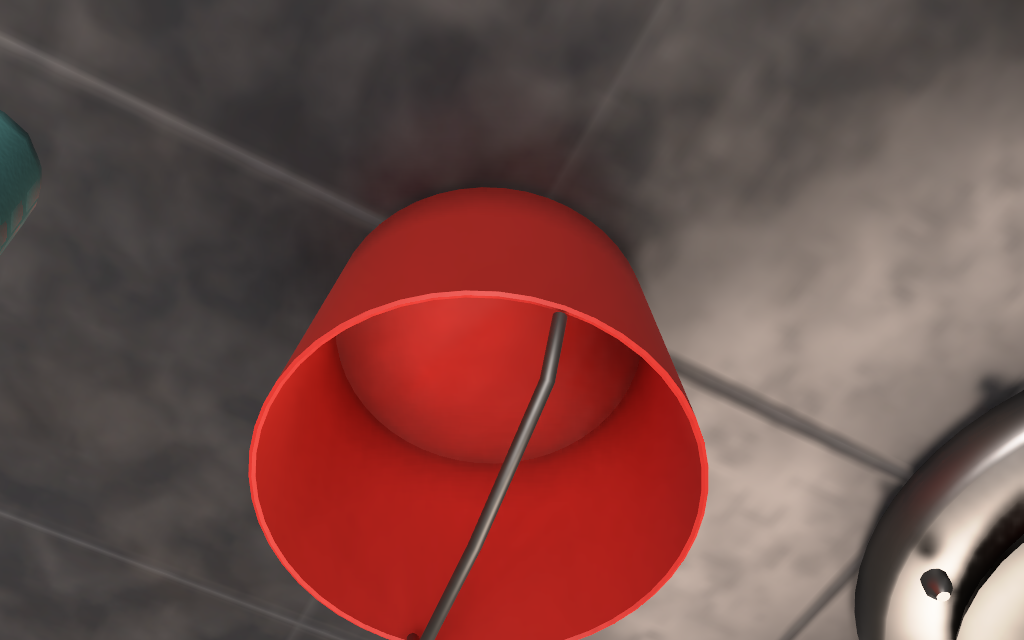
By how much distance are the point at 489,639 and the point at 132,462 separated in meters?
0.262

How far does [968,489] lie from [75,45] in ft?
1.780

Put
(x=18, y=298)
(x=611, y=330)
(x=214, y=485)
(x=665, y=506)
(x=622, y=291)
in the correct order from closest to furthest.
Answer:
(x=611, y=330), (x=622, y=291), (x=665, y=506), (x=18, y=298), (x=214, y=485)

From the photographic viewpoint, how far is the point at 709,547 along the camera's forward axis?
23.60 inches

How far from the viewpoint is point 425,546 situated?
0.499 meters

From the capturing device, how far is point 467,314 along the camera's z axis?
0.515m

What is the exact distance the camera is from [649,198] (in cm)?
48.5

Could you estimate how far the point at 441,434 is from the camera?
0.554 metres

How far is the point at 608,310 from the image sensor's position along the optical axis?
1.240 ft

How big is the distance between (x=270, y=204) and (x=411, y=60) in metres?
0.109

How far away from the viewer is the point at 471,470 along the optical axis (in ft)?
1.829

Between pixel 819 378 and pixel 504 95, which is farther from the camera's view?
pixel 819 378

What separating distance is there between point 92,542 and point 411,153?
34.6 cm

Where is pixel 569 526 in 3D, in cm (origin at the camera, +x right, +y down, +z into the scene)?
(3.1, 11.3, 50.3)

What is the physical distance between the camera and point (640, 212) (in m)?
0.489

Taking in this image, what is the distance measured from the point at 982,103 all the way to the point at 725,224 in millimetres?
137

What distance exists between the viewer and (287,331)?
0.526 m

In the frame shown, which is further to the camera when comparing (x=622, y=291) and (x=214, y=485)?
(x=214, y=485)

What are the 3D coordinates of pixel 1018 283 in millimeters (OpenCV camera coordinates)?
(278, -20, 506)

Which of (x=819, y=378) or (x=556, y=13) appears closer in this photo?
(x=556, y=13)

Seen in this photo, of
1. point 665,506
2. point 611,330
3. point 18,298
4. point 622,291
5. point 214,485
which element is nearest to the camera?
point 611,330

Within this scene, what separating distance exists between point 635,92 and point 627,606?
25.0 cm

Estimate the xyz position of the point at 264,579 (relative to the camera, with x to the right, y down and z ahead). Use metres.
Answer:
(-0.166, 0.174, 0.618)
